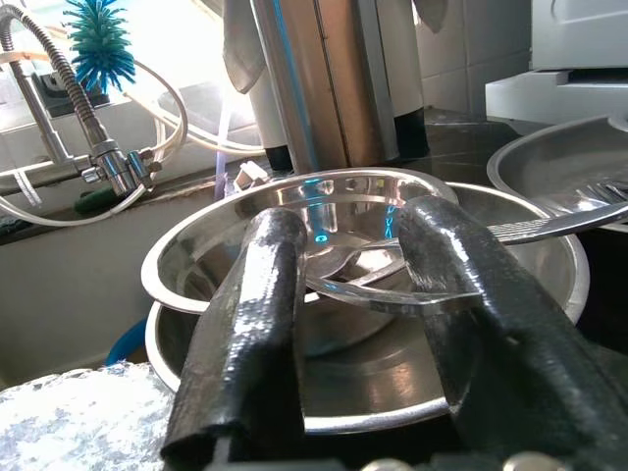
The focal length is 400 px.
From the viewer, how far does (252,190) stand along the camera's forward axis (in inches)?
9.40

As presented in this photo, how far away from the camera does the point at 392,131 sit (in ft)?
1.231

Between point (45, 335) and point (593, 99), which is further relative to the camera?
point (45, 335)

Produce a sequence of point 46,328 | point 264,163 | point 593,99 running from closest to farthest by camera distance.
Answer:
point 593,99 < point 264,163 < point 46,328

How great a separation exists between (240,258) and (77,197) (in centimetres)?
58.6

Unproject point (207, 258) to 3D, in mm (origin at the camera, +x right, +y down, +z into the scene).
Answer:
(-56, 15, 208)

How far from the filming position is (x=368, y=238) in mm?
209

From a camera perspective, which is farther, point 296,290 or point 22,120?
point 22,120

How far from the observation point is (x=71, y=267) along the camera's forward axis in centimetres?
55.9

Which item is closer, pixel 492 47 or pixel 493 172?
pixel 493 172

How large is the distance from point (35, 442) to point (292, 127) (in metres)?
0.298

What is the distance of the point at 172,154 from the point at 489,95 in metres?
0.439

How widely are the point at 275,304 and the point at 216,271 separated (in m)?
0.151

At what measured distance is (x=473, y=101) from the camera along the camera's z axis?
0.641 meters

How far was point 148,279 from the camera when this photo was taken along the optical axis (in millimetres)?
167

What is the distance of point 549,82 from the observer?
44.5cm

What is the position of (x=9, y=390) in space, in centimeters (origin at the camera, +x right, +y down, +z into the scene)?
(-12.0, 6.3, 15.4)

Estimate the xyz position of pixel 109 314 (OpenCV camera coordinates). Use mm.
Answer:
(-311, 128, 594)

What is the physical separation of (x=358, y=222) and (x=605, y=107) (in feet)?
1.098

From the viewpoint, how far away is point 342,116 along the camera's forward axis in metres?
0.355

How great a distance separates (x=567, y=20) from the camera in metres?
0.408

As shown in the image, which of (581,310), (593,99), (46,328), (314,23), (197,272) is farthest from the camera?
(46,328)

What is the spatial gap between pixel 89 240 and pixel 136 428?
0.488 metres
